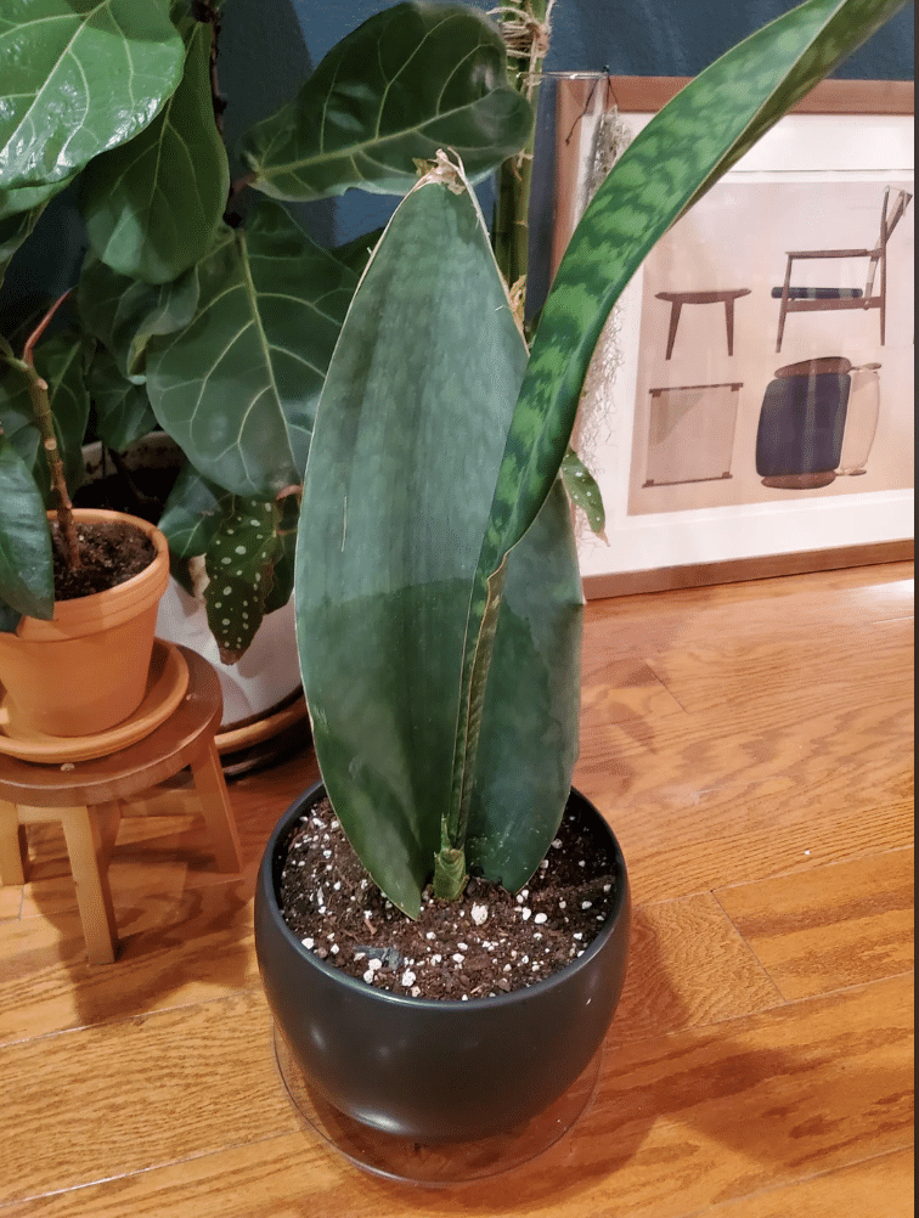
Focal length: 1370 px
The framed picture sits 52 in from the camera.
The wooden frame at pixel <563, 226> lies at roughly 48 in from the camera.
Of the snake plant leaf at pixel <400, 523> and the spot at <86, 579>, the one nearer the lens is the snake plant leaf at pixel <400, 523>.
In the real scene, the framed picture at pixel <755, 348> and the spot at <334, 998> are separated by 32 in, point to point.
The segment joining the snake plant leaf at pixel <400, 523> and the wooden frame at pixel <563, 226> has a length of 22 in.
The spot at <844, 565> lies at roughly 57 in from the camera.
From the lens, the spot at <244, 101> is about 44 in away.
From the spot at <244, 101> to the spot at <86, 579> it is 17 in.
